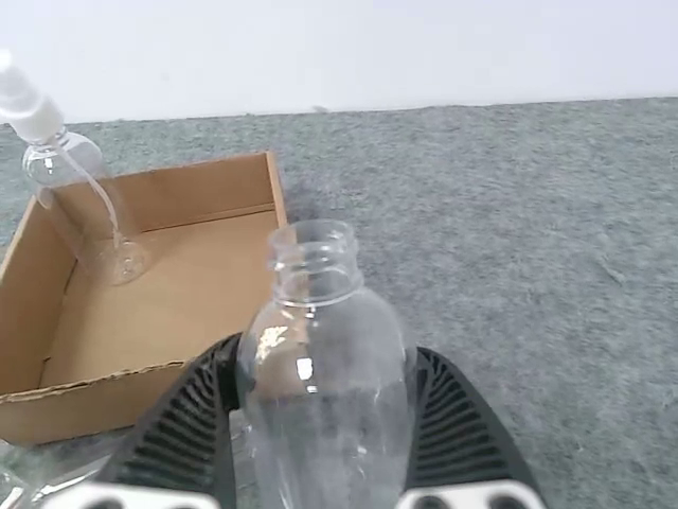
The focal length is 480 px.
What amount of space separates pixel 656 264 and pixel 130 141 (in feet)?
1.435

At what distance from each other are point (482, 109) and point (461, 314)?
24.9 cm

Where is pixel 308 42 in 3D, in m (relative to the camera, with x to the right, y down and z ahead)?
(-0.036, -0.188, 0.424)

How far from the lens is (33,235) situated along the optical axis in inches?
11.25

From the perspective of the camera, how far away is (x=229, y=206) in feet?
1.141

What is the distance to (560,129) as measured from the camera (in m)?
0.423

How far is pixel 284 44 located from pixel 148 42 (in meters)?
0.119

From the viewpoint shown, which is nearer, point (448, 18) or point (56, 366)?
point (56, 366)

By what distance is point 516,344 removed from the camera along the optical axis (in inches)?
10.67

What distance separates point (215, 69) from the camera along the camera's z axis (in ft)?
1.444

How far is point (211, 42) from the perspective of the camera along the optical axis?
16.67 inches

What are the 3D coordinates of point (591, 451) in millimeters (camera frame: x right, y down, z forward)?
(115, 93, 227)

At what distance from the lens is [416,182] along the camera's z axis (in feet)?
1.249

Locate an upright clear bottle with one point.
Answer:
[314,266]

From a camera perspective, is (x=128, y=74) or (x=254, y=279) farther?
(x=128, y=74)

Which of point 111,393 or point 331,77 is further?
point 331,77

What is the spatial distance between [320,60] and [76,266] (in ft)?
0.874

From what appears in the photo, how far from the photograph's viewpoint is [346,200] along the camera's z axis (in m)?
0.368
